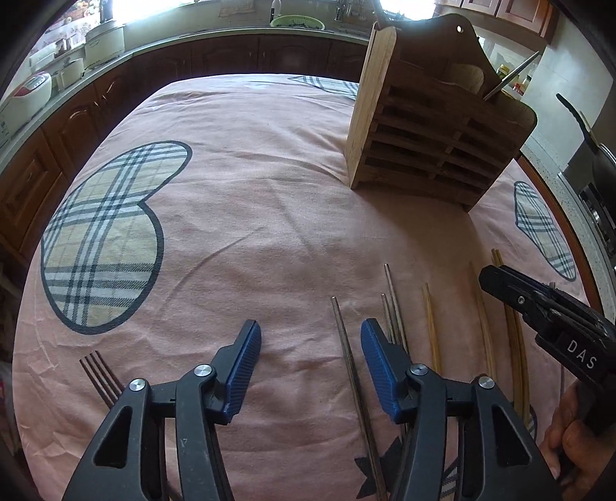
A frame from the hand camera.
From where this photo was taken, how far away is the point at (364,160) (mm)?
171 mm.
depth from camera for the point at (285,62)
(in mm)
870 mm.
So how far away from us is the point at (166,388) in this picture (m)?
0.067 m.
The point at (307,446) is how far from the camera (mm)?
96 mm.
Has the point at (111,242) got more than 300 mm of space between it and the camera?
Nope.
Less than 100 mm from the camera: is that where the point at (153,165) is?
Nope.
